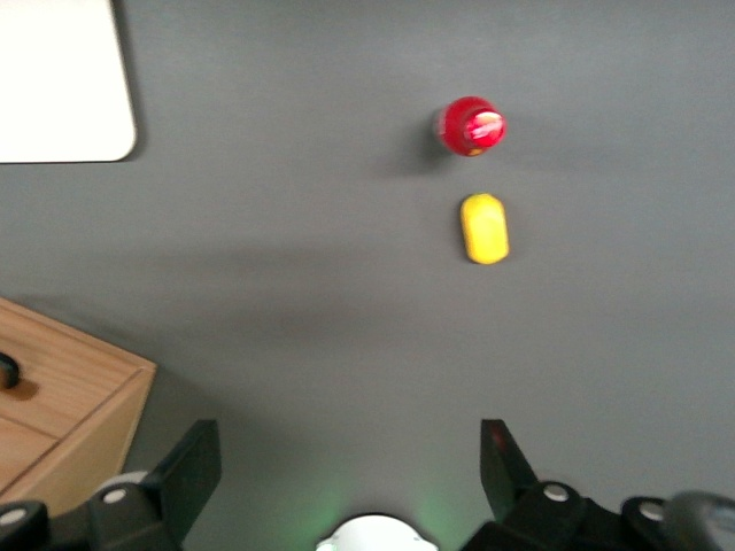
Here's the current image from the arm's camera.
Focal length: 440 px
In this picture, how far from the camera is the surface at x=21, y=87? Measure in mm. 490
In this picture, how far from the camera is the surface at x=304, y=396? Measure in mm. 609
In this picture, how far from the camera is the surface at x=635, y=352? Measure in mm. 568
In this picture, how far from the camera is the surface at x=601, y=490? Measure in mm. 643
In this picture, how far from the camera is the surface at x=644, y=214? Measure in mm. 510
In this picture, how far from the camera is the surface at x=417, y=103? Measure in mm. 481
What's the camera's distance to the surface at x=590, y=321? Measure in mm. 556
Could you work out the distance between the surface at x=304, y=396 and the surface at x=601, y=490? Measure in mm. 455
